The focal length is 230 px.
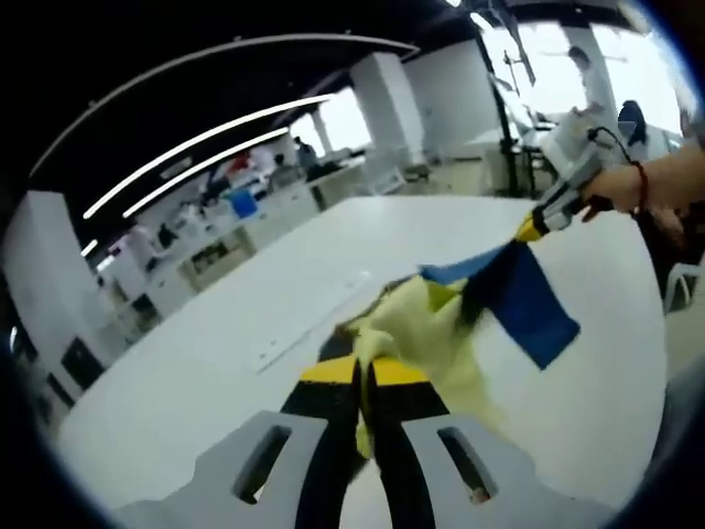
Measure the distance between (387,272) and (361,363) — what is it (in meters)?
0.373

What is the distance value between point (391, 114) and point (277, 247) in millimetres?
3777

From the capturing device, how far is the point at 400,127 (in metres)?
3.604

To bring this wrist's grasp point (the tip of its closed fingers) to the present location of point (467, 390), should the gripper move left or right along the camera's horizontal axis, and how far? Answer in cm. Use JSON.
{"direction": "right", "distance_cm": 11.7}

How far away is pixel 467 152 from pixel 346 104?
2900 millimetres

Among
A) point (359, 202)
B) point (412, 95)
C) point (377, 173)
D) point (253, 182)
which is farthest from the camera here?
point (253, 182)

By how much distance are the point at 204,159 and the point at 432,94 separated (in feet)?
17.886

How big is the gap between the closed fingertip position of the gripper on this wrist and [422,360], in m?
0.156

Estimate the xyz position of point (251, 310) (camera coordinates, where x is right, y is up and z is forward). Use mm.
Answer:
(-268, -126, 519)

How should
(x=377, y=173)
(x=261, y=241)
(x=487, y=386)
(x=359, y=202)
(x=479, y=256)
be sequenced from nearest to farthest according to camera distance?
(x=487, y=386) < (x=479, y=256) < (x=359, y=202) < (x=261, y=241) < (x=377, y=173)

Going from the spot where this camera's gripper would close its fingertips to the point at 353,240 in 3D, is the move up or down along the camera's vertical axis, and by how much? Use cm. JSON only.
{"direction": "up", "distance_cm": 10.3}

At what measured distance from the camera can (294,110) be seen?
17.053 ft

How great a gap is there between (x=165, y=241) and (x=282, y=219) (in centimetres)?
427.3

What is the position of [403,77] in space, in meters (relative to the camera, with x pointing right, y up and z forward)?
(0.806, 3.453, 3.432)

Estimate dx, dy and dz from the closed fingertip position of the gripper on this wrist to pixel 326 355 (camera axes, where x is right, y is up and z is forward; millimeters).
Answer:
(-49, -94, 202)

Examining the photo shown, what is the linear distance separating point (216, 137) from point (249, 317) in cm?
608.2

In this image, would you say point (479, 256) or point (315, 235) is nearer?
point (479, 256)

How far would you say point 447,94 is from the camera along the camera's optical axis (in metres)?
3.449

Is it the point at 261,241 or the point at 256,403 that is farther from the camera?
the point at 261,241

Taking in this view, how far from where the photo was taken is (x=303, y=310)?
45.5cm

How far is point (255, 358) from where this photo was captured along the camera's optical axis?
365mm

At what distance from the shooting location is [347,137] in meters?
5.032

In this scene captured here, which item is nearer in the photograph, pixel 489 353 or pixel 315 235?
pixel 489 353

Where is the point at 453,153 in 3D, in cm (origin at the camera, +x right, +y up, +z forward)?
(184.4, 210.9, 411.2)

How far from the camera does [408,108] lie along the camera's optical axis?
359.6cm

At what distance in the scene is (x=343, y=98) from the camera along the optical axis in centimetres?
450.5

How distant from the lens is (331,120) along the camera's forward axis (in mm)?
5083
